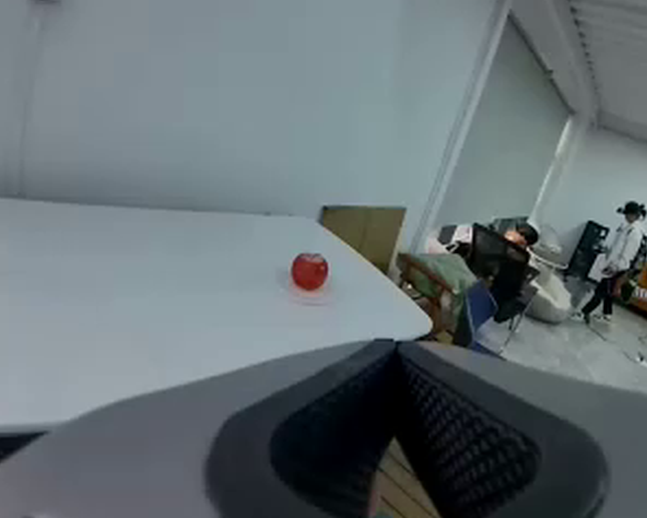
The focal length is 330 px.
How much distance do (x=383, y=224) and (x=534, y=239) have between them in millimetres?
3891

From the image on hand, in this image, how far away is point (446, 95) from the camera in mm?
1515

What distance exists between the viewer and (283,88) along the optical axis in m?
0.991

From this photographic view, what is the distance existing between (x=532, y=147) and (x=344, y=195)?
3221 mm

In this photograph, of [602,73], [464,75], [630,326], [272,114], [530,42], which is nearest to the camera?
[272,114]

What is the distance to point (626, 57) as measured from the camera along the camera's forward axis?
1940 mm

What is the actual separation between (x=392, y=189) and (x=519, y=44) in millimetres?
1949

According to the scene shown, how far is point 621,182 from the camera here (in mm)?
3855

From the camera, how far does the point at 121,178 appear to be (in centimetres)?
85.1

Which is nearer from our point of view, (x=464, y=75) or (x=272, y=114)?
(x=272, y=114)

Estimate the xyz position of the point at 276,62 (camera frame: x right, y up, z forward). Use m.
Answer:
(-0.170, 0.606, 0.926)

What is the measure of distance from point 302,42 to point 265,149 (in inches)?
14.95

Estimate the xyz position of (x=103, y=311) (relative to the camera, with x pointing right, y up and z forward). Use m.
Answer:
(-0.351, -0.093, 0.509)

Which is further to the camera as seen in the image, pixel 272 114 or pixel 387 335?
pixel 272 114

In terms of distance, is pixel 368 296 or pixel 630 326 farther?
pixel 630 326

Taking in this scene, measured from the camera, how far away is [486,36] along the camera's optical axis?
1.461 m

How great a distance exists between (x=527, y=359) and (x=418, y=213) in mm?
1658

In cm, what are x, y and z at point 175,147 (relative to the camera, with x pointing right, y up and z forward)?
(-43.3, 30.2, 90.0)

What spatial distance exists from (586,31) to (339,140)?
2.867 meters

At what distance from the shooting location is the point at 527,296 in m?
2.218

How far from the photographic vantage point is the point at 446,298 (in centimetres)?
152.2

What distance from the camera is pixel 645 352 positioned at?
2.704 m

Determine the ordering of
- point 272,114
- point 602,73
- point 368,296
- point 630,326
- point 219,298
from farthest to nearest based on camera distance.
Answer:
point 630,326 → point 602,73 → point 272,114 → point 368,296 → point 219,298
